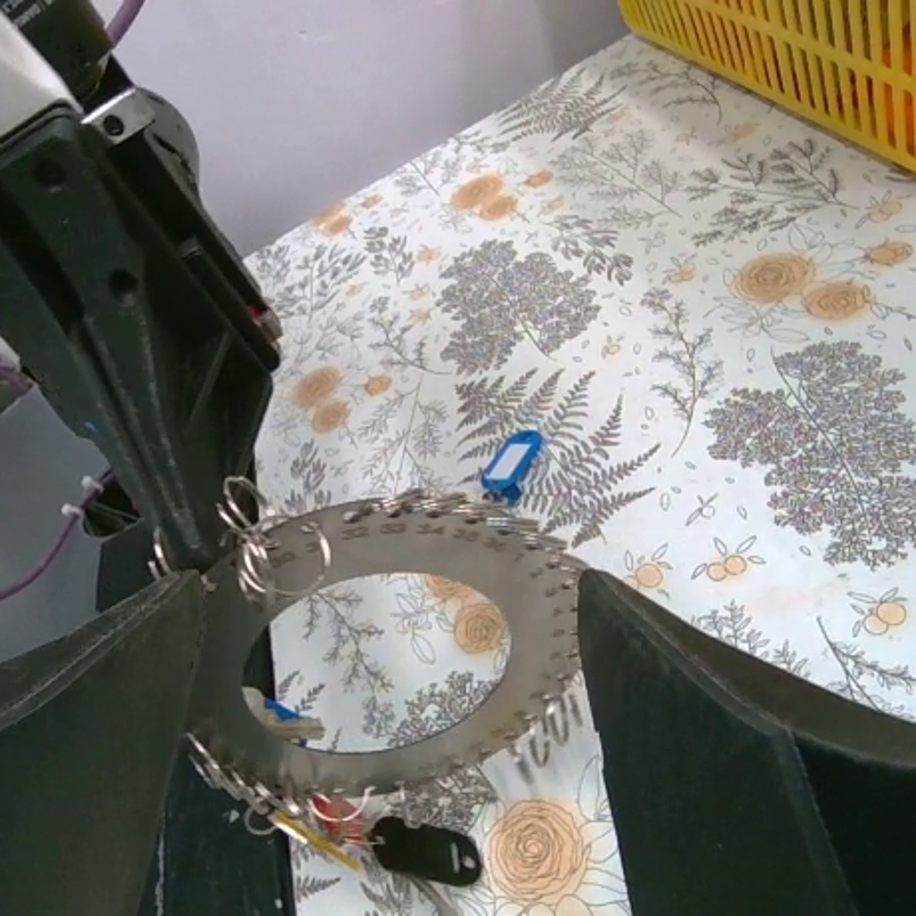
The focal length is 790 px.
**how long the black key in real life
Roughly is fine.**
~2 inches.

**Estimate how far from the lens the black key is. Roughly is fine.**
~12 inches.

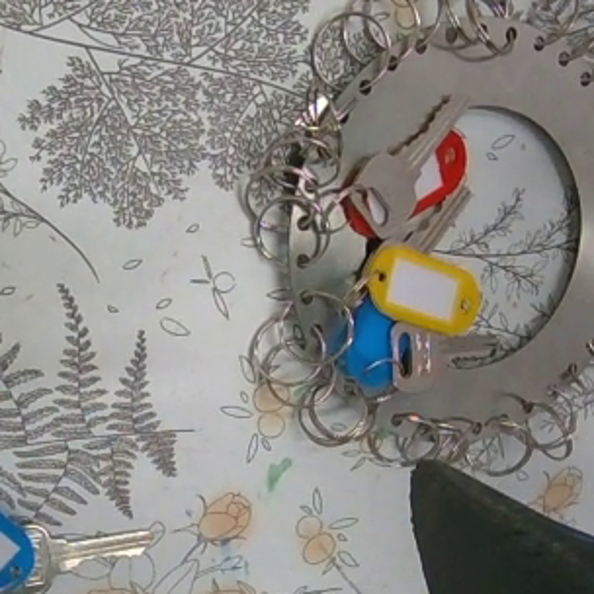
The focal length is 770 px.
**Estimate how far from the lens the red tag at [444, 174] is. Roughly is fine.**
~10 inches.

